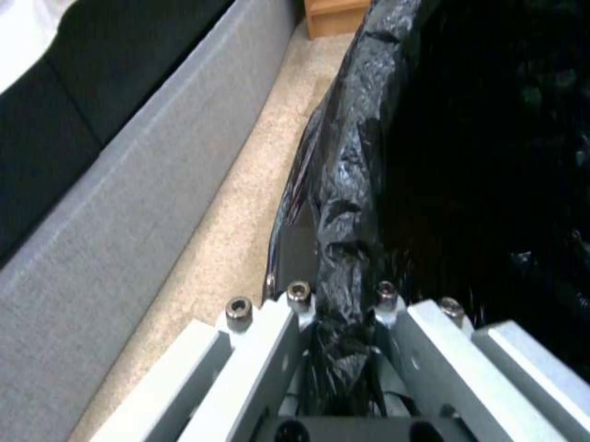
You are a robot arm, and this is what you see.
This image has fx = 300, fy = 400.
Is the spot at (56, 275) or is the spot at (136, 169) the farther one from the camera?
the spot at (136, 169)

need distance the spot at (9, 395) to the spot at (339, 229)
43.7 cm

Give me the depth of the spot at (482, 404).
6.0 cm

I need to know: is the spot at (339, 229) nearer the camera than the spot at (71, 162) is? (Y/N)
Y

